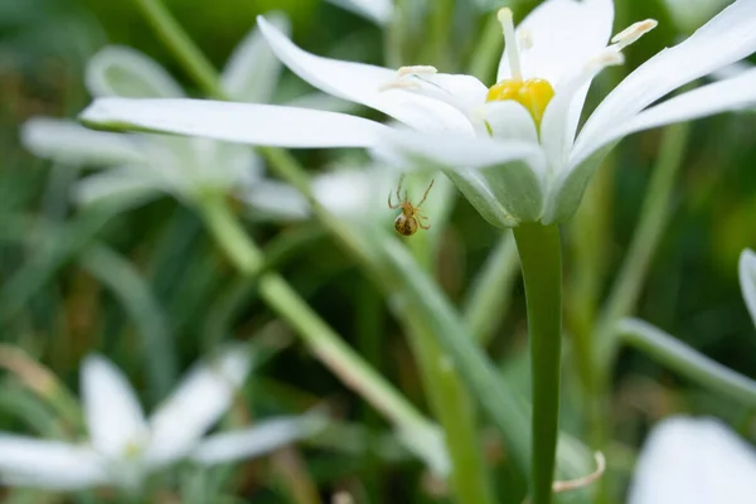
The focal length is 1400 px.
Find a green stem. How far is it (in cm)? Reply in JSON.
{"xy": [314, 326], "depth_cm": 13.9}
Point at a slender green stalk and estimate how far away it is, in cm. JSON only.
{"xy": [630, 282], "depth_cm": 14.8}
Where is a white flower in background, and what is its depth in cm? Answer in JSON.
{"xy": [163, 153], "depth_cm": 16.1}
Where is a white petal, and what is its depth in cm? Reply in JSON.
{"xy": [237, 121], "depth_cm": 8.3}
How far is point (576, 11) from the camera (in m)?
0.102
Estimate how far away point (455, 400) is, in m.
0.125
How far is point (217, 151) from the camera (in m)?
0.159
